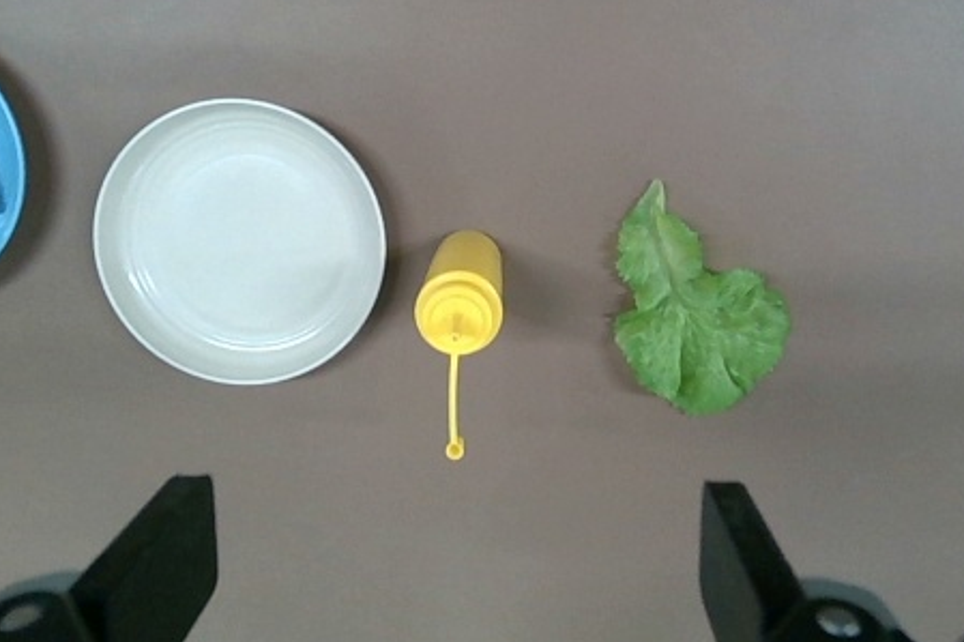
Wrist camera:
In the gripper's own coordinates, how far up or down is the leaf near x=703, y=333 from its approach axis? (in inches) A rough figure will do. The gripper's vertical error to the leaf near x=703, y=333, expressed in its own frame, is 3 in down.
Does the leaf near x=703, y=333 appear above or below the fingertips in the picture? The leaf near x=703, y=333 appears above the fingertips in the picture.
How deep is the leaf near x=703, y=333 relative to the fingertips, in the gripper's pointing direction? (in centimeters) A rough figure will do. Only counting the approach direction, the leaf near x=703, y=333 is forward of the fingertip plane by 42 cm.
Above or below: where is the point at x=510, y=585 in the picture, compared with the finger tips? In the picture, the point at x=510, y=585 is below the finger tips.
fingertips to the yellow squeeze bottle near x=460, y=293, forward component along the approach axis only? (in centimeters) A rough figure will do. Counting only the direction the gripper points, the yellow squeeze bottle near x=460, y=293 is ahead of the jaw tips by 28 cm.
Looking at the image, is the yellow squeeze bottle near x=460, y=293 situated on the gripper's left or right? To center on the yellow squeeze bottle near x=460, y=293, the arm must translate left.
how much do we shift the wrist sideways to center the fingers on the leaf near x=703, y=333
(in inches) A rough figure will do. Centering the tool tip on the leaf near x=703, y=333 calls for a sideways translation of 6 in right.
